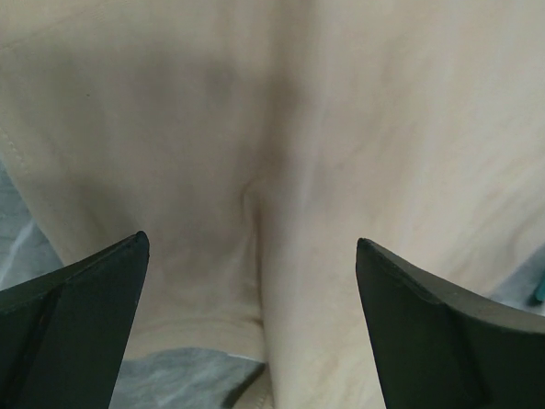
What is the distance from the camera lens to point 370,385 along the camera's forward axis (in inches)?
13.54

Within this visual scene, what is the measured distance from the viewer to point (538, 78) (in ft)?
0.913

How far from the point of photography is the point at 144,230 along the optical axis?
16.7cm

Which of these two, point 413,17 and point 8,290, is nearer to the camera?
point 8,290

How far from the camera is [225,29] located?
0.149 metres

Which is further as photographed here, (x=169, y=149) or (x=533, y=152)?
(x=533, y=152)

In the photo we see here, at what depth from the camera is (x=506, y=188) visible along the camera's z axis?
1.058 feet

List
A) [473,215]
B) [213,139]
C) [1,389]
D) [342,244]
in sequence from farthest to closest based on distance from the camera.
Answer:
1. [473,215]
2. [342,244]
3. [213,139]
4. [1,389]

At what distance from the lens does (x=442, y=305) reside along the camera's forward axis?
3.14 inches

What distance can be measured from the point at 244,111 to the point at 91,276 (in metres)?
0.101

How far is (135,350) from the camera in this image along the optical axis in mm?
192

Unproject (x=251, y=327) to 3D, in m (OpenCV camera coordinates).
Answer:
(-0.014, 0.079, 0.230)

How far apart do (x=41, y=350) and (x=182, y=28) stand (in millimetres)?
121

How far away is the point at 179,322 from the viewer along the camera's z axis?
0.199 m

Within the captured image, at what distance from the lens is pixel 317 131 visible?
194 mm

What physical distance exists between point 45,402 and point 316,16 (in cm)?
17.5

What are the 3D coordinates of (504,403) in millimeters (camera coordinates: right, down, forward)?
(39, 34, 62)

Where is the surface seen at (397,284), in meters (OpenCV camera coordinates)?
(0.035, 0.023, 0.102)

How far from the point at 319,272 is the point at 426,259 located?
0.116 m

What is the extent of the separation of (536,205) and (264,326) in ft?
1.027

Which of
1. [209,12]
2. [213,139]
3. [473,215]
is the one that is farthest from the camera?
[473,215]

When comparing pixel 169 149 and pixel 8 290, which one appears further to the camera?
pixel 169 149

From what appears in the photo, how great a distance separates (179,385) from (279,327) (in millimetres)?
72
